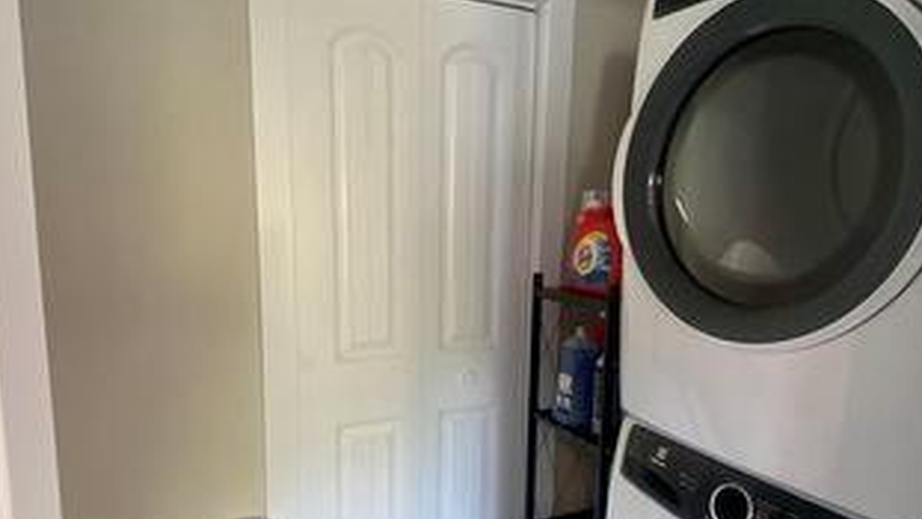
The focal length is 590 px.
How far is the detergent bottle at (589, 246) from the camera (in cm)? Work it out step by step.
Endpoints: (599, 190), (591, 289)
Physical size ~ 24.7 cm
Size in pixels = sqrt((599 - 591)**2 + (289 - 190)**2) = 99 px
Depth = focal length * physical size / size in pixels = 590 * 24.7 / 99 = 147.2 cm
